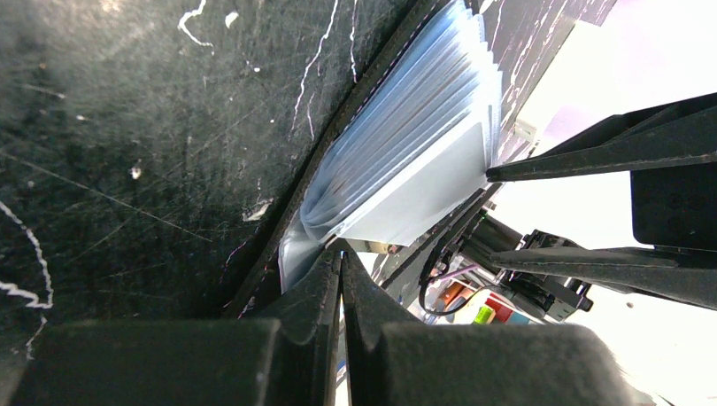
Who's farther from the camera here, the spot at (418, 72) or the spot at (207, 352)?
spot at (418, 72)
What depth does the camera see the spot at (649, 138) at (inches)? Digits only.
5.1
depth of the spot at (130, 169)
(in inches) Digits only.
2.4
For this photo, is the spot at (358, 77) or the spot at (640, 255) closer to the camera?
spot at (358, 77)
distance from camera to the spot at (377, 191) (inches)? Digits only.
4.0
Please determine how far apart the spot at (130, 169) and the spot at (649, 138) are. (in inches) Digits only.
6.0
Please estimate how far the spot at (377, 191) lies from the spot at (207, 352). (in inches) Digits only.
2.9
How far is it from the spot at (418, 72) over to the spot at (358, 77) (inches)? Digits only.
0.6
